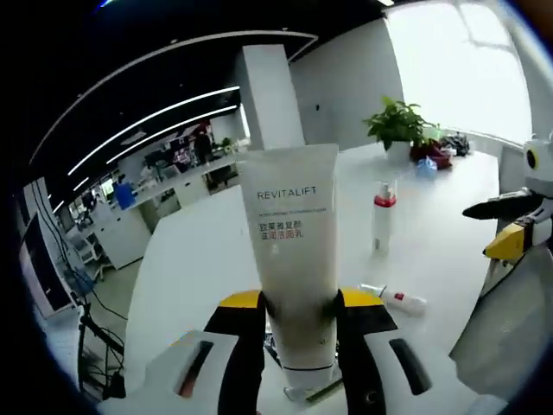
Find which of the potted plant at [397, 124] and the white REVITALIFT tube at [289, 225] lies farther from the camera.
That's the potted plant.

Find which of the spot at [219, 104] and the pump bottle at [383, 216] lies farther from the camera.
That's the spot at [219, 104].

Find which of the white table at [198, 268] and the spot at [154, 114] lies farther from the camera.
That's the spot at [154, 114].

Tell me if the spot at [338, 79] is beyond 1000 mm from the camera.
Yes.

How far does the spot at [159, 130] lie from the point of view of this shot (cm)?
Close to 382.4 cm.

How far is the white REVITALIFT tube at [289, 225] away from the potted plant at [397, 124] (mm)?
The distance is about 941 mm.

